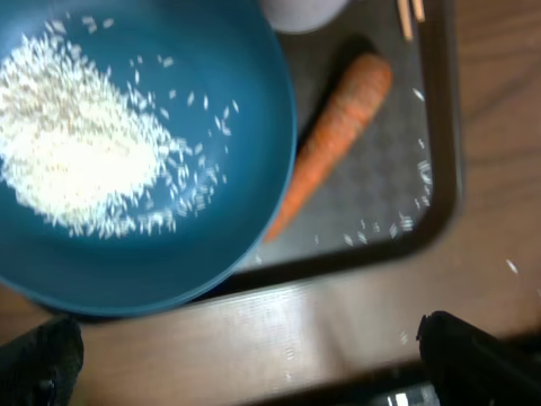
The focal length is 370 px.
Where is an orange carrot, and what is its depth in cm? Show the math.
Position in the image: (364, 86)
Edge pixels: (269, 240), (381, 58)
Size in pixels = sqrt((381 - 269)^2 + (240 - 58)^2) = 214 px
Actual size: about 12.6 cm
Distance from the camera = focal length * actual size / size in pixels = 370 * 12.6 / 214 = 21.8 cm
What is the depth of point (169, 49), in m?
0.22
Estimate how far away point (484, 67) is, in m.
0.23
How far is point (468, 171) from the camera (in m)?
0.24
